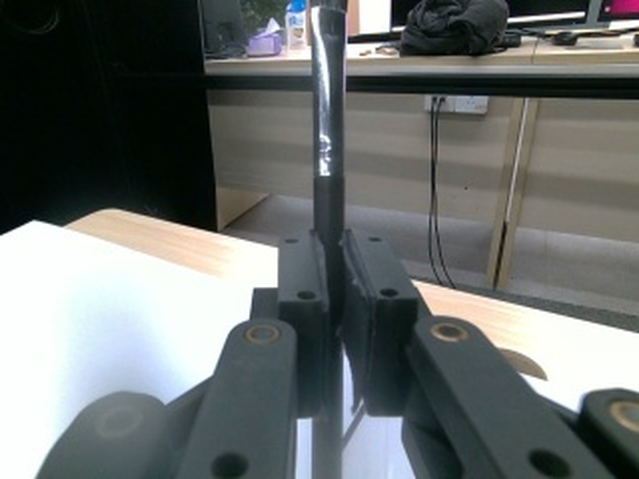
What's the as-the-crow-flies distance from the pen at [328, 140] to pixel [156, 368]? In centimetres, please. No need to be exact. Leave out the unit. 25
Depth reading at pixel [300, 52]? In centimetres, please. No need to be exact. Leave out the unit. 163
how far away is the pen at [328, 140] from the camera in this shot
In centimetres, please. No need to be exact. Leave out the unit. 10
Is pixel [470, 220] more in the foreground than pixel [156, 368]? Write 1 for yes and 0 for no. 0
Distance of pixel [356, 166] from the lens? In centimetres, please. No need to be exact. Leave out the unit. 149
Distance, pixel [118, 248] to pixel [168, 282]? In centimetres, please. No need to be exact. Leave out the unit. 10
